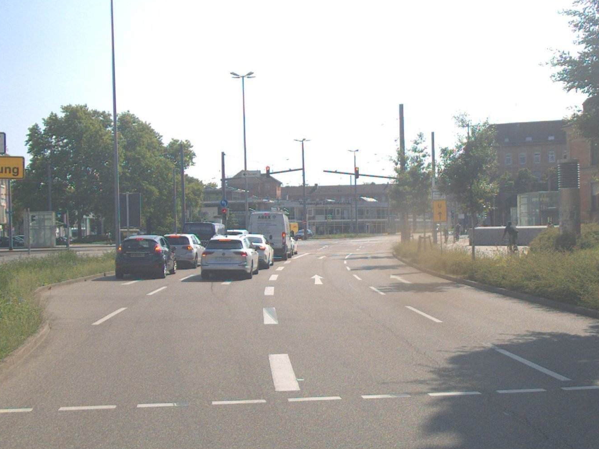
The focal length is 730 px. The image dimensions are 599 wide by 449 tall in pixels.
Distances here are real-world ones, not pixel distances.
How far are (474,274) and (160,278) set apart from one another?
10685 millimetres

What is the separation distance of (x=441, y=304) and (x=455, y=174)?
898 centimetres

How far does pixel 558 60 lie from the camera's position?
1356cm

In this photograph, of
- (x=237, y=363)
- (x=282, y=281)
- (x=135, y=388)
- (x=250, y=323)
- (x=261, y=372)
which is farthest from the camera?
(x=282, y=281)

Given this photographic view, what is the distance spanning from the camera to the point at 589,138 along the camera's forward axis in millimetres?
13738

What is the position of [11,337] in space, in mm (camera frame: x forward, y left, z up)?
(9051, 3502, -1321)

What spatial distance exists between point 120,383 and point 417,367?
3340 mm

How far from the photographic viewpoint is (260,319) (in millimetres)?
13134

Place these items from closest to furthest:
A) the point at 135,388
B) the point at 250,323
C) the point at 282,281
the point at 135,388
the point at 250,323
the point at 282,281

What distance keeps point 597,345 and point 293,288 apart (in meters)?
11.4

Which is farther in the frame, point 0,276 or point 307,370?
point 0,276

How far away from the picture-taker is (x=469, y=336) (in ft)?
35.4

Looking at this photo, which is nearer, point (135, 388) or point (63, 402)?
point (63, 402)

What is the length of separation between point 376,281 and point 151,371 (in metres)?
15.5

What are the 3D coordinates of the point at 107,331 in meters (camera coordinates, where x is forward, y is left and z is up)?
(11.67, 3.04, -1.62)

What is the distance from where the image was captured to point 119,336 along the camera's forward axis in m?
11.1

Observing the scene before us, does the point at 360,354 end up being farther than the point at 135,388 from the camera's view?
Yes

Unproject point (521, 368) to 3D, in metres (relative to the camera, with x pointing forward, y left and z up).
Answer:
(8.17, -2.54, -1.58)

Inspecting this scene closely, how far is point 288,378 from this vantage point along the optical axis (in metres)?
7.73

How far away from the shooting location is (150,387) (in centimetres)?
739

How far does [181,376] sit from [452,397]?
294 cm

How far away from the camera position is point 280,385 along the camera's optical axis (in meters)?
7.48

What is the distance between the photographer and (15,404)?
663 centimetres
